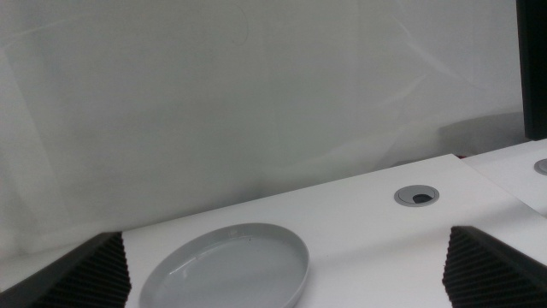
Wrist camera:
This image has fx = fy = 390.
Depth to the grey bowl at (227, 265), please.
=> 46.1 cm
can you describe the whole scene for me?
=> a shallow round grey dish sits on a white tabletop in front of a plain grey panel. there's a round grey cable hole cover further back on the right, and part of something black at the top right edge. two dark gripper fingers poke in from the bottom corners.
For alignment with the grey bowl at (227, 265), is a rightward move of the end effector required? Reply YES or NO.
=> NO
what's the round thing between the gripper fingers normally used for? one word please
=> serving
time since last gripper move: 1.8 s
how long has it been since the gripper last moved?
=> 1.8 seconds
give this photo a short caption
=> a grey dish on a white table, seen from between two gripper fingers.
